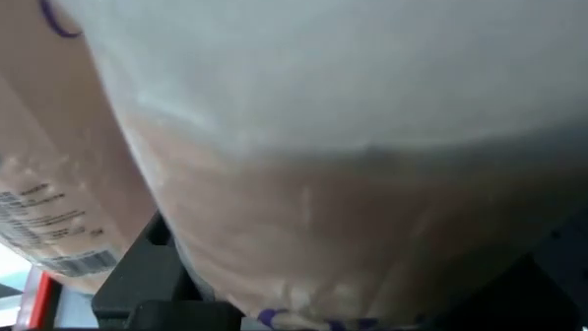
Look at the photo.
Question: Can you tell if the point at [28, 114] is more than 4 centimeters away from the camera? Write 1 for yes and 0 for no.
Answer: 1

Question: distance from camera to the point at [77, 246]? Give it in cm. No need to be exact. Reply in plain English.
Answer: The z-distance from the camera to the point at [77, 246] is 14 centimeters.

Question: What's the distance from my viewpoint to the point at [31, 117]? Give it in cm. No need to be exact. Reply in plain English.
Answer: The point at [31, 117] lies at roughly 10 centimeters from the camera.

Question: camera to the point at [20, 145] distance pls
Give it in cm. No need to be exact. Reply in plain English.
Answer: From the lens, the point at [20, 145] is about 10 centimeters away.

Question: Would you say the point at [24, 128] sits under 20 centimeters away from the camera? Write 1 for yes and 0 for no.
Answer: 1

